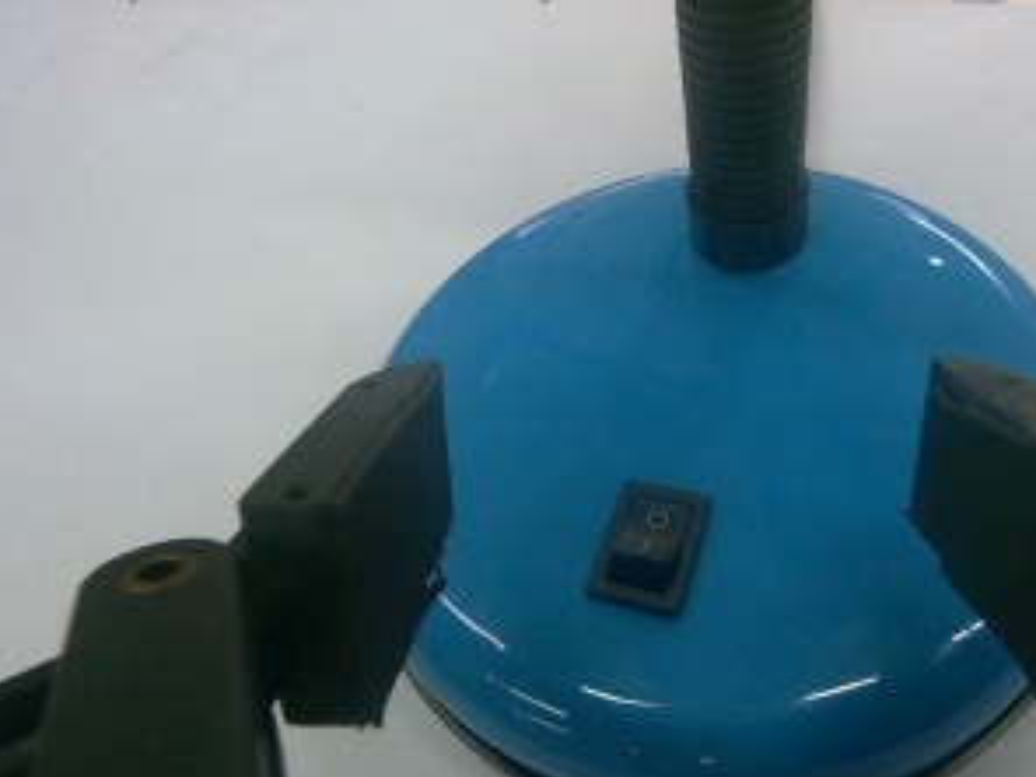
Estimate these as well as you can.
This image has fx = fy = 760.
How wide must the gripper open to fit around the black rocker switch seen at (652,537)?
approx. 1.4 cm
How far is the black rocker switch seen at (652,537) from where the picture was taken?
approx. 12.0 cm
